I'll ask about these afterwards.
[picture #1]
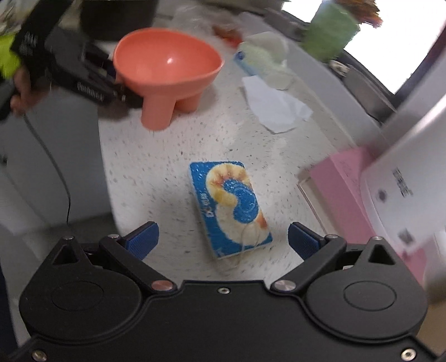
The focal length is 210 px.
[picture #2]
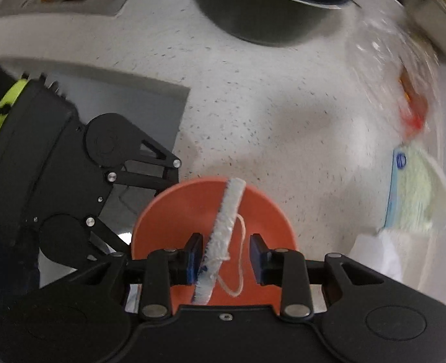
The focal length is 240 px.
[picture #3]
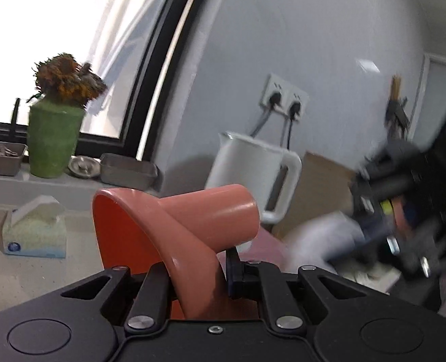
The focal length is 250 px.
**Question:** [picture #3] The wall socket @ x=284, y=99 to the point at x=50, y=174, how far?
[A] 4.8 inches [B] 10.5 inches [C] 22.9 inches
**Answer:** [C] 22.9 inches

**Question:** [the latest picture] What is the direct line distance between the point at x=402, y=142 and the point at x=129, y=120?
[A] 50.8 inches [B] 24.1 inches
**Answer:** [B] 24.1 inches

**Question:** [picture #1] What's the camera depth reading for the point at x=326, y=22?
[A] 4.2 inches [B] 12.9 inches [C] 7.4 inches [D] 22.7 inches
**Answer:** [B] 12.9 inches

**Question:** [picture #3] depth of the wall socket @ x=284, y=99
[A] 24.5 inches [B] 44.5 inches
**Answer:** [A] 24.5 inches

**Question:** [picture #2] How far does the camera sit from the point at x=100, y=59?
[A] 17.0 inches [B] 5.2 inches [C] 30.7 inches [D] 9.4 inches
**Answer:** [D] 9.4 inches

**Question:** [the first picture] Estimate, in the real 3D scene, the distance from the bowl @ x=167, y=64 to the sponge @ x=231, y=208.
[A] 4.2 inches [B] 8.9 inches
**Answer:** [B] 8.9 inches

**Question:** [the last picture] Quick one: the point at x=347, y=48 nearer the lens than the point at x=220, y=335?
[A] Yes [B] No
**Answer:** [B] No

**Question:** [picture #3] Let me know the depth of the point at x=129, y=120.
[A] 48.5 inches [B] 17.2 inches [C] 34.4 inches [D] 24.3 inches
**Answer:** [D] 24.3 inches

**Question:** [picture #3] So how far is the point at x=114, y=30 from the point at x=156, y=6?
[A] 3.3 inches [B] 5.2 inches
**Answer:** [B] 5.2 inches

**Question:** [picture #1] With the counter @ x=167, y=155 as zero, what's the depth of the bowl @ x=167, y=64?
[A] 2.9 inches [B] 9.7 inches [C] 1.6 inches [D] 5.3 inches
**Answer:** [C] 1.6 inches

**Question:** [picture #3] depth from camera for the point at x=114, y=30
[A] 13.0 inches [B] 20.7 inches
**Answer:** [B] 20.7 inches

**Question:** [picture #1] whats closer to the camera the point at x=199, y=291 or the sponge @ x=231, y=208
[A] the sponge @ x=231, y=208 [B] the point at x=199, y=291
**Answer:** [B] the point at x=199, y=291

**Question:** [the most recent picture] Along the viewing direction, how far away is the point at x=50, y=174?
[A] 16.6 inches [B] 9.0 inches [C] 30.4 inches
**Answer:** [A] 16.6 inches

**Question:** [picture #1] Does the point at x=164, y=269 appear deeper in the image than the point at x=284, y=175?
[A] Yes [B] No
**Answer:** [B] No

